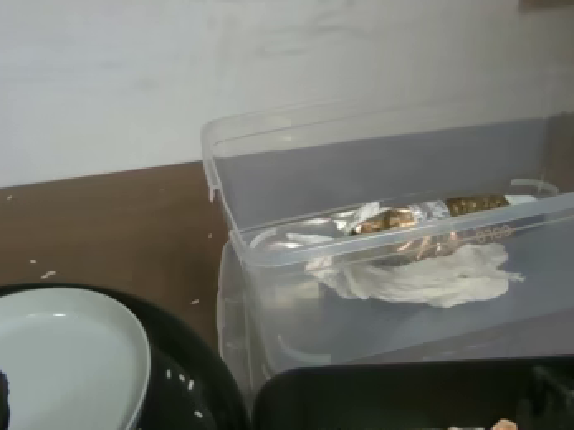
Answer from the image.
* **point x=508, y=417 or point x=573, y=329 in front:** point x=508, y=417
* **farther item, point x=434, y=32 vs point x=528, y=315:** point x=434, y=32
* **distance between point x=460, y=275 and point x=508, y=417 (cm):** 7.9
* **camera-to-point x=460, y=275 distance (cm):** 32.0
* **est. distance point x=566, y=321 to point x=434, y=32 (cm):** 36.9
